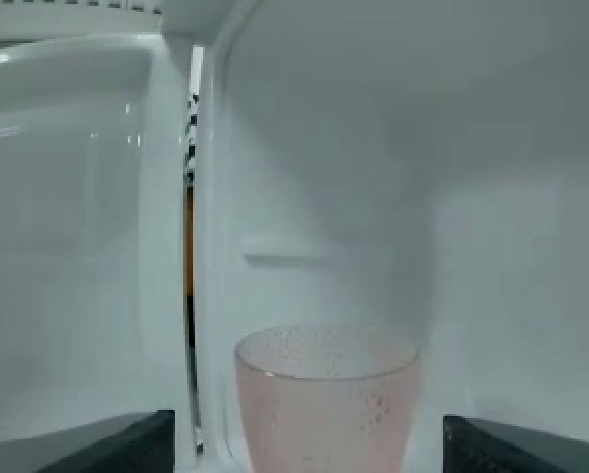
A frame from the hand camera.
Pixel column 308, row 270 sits 239mm from the camera.
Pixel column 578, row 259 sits 138mm from the camera.
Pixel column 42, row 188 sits 219mm from the camera.
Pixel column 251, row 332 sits 211mm from the camera.
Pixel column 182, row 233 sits 214mm from the camera.
